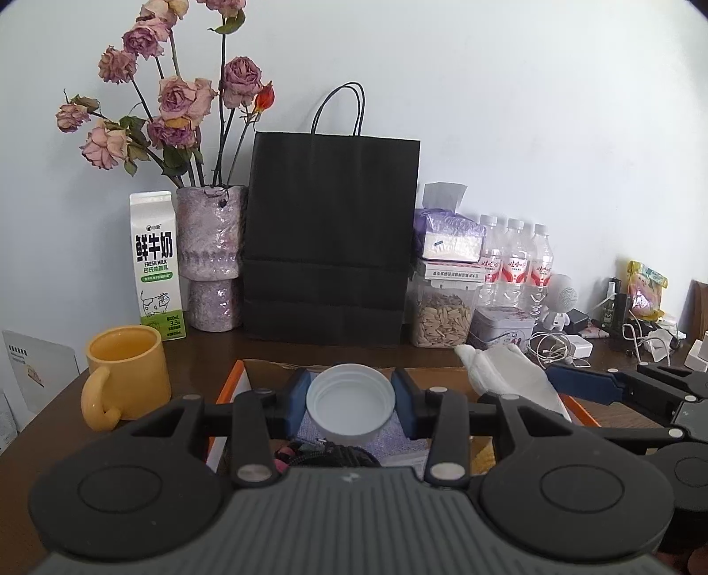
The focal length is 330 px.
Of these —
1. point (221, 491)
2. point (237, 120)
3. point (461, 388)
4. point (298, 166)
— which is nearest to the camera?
point (221, 491)

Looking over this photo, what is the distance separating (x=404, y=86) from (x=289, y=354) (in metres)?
0.509

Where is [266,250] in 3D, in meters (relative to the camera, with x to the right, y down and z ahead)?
(-0.129, -0.068, 0.489)

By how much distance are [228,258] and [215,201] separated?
92 millimetres

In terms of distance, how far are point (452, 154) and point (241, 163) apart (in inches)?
14.99

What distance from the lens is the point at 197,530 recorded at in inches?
1.56

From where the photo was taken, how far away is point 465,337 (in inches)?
20.90

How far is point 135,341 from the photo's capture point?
0.336 meters

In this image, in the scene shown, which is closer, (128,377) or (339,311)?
(128,377)

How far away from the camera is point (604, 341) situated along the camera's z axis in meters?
0.587

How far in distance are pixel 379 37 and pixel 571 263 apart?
621 millimetres

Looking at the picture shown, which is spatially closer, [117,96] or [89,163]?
[117,96]

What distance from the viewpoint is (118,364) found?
26.2 centimetres

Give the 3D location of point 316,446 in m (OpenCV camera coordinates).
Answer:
(-0.026, 0.113, 0.227)

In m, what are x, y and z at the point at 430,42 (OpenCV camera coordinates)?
(0.152, -0.485, 0.484)

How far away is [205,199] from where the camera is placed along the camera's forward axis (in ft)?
1.457

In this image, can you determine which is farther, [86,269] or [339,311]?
[86,269]

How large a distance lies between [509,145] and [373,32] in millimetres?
345

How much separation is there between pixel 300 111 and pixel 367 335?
0.410 m

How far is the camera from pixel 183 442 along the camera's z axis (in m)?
0.066

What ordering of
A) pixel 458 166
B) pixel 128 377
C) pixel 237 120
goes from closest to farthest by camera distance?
pixel 128 377, pixel 237 120, pixel 458 166

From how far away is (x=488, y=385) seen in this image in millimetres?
165

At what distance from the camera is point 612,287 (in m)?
0.614
